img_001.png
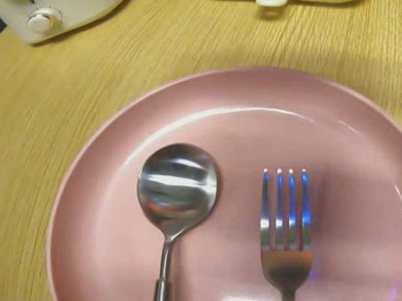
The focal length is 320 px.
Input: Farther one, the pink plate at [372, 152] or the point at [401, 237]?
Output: The pink plate at [372, 152].
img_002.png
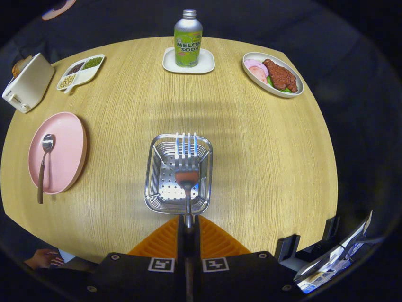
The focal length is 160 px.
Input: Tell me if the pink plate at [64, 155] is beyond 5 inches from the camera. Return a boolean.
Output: True
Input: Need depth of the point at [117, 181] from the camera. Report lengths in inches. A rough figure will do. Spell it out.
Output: Ten inches.
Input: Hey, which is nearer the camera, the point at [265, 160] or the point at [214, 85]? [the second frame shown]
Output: The point at [265, 160].
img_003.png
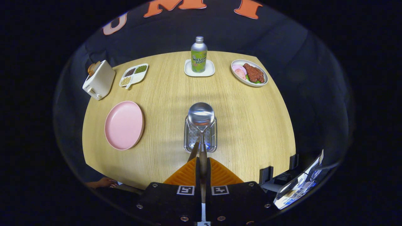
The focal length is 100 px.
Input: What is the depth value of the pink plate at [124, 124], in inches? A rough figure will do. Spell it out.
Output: Twelve inches.
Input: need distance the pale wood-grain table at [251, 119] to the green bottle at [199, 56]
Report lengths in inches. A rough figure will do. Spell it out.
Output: Thirteen inches.
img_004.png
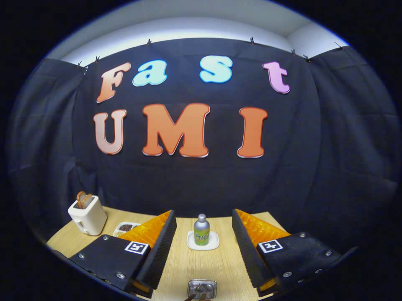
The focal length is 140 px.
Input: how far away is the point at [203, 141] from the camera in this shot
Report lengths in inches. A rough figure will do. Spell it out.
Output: Twenty-eight inches.
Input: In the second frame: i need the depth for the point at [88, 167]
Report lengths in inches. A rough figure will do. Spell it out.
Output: Ten inches.
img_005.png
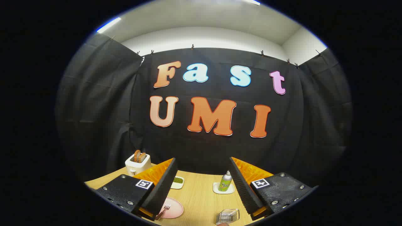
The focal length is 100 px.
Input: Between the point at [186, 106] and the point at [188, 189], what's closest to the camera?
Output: The point at [188, 189].
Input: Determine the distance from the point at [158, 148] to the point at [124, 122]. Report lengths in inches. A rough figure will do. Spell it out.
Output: Seventeen inches.
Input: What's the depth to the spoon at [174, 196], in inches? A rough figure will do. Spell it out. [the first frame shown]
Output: Seven inches.
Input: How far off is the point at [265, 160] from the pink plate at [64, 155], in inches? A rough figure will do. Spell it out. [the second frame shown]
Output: Seventeen inches.
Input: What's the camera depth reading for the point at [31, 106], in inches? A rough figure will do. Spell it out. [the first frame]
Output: Ten inches.
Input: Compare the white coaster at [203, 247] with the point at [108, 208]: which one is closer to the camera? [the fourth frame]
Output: The white coaster at [203, 247].
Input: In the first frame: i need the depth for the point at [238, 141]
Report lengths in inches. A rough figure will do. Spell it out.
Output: Seven inches.
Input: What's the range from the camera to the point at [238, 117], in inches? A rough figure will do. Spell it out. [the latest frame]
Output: Thirty inches.
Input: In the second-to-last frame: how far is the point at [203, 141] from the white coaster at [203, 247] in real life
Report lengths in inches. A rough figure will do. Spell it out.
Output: Twenty-three inches.
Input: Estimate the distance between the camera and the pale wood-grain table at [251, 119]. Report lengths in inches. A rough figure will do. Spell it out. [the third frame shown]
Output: Thirteen inches.
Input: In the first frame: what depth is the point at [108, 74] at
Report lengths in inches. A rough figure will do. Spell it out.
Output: Ten inches.
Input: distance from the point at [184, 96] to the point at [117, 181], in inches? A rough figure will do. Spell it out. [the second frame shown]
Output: Ten inches.
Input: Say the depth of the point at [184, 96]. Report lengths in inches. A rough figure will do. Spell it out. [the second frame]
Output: Thirteen inches.
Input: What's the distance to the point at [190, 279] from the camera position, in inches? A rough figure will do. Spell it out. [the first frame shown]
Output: Six inches.
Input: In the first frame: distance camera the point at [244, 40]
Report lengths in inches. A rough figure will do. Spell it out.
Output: Nine inches.
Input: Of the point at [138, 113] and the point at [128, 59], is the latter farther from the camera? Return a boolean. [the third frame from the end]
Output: True
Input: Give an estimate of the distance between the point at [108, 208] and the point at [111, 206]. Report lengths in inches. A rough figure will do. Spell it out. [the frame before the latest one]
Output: Six inches.
